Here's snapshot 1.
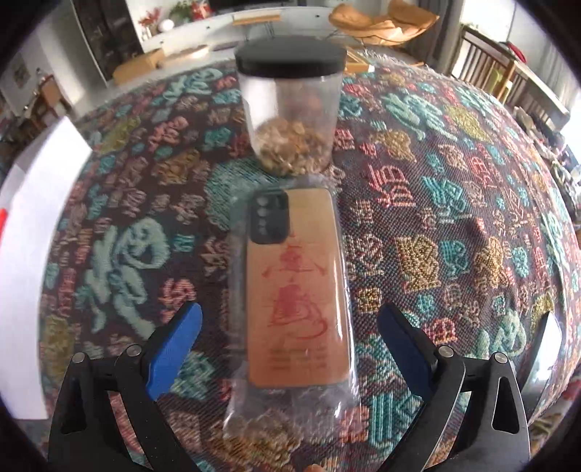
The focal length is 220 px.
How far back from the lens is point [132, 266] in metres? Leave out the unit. 0.182
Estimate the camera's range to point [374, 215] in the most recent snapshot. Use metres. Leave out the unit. 0.190
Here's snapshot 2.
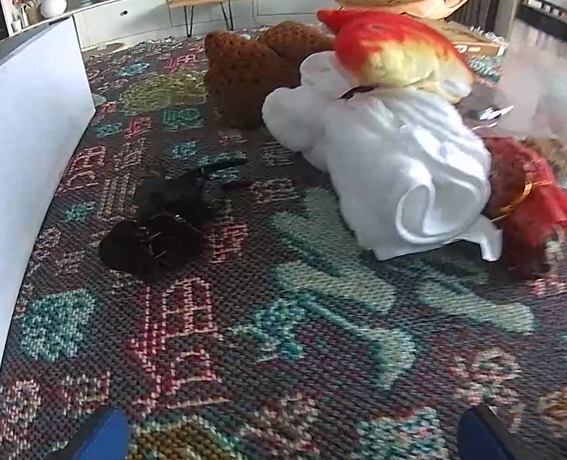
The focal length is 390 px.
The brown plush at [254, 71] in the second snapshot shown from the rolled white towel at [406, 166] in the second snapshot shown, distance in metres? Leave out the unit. 0.154
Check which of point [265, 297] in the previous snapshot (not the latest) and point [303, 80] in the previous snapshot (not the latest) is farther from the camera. point [265, 297] in the previous snapshot (not the latest)
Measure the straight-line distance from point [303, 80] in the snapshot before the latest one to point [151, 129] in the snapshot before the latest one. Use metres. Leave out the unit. 0.273
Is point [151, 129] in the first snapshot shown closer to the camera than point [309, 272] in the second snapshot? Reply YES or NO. NO
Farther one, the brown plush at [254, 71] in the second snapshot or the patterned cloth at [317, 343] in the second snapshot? brown plush
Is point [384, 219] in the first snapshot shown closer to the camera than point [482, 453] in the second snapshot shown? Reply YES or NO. NO
